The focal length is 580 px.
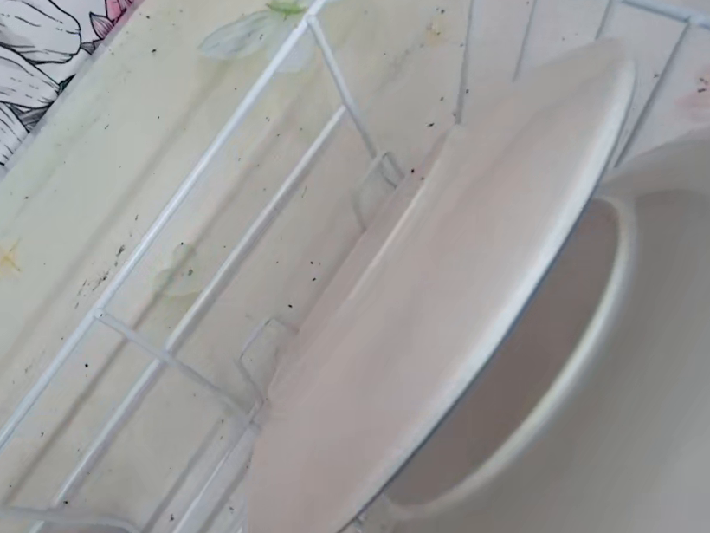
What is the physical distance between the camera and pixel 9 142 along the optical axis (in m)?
0.413

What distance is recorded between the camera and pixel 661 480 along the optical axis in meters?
0.124

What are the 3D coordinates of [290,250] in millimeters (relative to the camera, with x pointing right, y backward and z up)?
(-40, -336, 9)

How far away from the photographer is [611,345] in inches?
5.78

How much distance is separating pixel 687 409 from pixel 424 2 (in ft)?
1.016

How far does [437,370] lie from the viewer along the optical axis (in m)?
0.127

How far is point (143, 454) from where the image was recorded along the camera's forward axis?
30.9cm

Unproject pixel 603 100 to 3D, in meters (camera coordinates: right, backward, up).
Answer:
(0.053, -0.141, 0.035)

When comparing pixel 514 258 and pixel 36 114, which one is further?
pixel 36 114

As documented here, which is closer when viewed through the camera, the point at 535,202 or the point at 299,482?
the point at 535,202

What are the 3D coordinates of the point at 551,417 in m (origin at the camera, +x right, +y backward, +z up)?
(0.044, -0.149, -0.033)

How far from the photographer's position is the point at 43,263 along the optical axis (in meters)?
0.361

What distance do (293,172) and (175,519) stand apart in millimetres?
193

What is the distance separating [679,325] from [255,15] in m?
0.343

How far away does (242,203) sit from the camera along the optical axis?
1.154ft

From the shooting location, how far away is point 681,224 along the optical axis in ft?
0.502

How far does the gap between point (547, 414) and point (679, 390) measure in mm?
29

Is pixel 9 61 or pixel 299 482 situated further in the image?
pixel 9 61

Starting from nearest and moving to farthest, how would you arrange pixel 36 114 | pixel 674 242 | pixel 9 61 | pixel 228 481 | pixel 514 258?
pixel 514 258
pixel 674 242
pixel 228 481
pixel 9 61
pixel 36 114

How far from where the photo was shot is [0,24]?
36.4 centimetres

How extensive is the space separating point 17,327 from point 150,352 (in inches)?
4.02

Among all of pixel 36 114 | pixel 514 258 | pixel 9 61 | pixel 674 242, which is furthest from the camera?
pixel 36 114

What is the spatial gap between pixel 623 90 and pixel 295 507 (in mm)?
121
